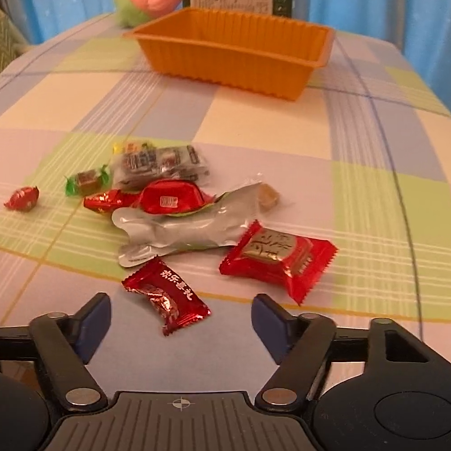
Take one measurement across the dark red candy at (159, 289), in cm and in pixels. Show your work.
Physical size ≈ 5.1 cm
Endpoints: (140, 267), (189, 325)
Size in pixels = √((189 - 140)² + (325 - 267)²) = 76 px
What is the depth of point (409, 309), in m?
0.199
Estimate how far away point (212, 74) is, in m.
0.408
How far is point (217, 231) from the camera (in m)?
0.238
